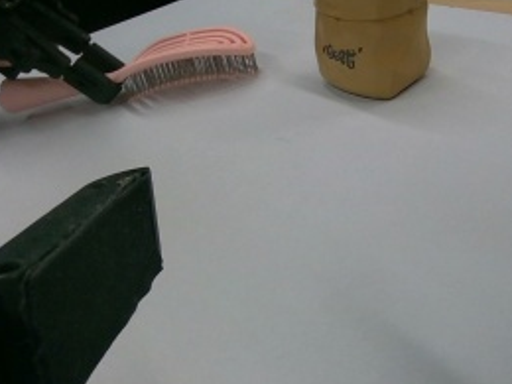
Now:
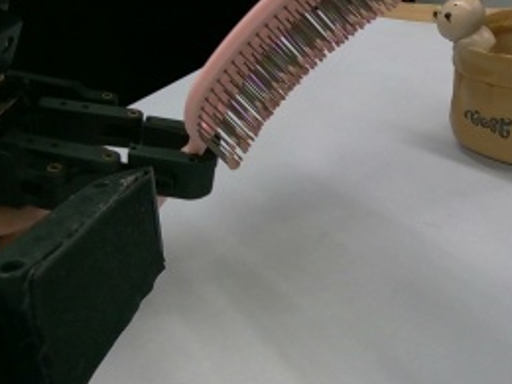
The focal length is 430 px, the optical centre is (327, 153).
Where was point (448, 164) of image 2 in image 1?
[311, 96]
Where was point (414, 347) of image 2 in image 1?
[238, 221]
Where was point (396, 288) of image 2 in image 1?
[238, 183]
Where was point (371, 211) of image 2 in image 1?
[236, 131]
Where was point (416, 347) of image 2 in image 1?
[240, 221]
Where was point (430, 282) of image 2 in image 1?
[267, 178]
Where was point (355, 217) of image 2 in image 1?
[221, 135]
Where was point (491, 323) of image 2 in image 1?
[305, 203]
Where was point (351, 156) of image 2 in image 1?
[233, 92]
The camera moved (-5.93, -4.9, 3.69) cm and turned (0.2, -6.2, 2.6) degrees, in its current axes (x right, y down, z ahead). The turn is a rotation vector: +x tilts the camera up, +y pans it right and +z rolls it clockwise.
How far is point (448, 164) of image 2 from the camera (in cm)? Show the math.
In image 1: (311, 96)
Lens distortion: small
With the camera's turn undone = (311, 96) rotated by (-0.2, 6.2, -2.6) degrees = (355, 97)
Shift in x = 355 - 448 = -93 px
Pixels from centre = 355 - 327 = 28 px
Depth = (focal length * move right - pixels from centre * move ahead) / shift = (430 * (-5.93) - 28 * 3.69) / (-93) = (-2549.9 - 103.32) / (-93) = -2653.22 / (-93) = 28.5 cm
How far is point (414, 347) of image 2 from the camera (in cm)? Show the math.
In image 1: (238, 221)
Lens distortion: small
With the camera's turn undone = (238, 221) rotated by (-0.2, 6.2, -2.6) degrees = (289, 224)
Shift in x = 289 - 414 = -125 px
Pixels from centre = 289 - 327 = -38 px
Depth = (focal length * move right - pixels from centre * move ahead) / shift = (430 * (-5.93) - (-38) * 3.69) / (-125) = (-2549.9 - (-140.22)) / (-125) = -2409.68 / (-125) = 19.3 cm
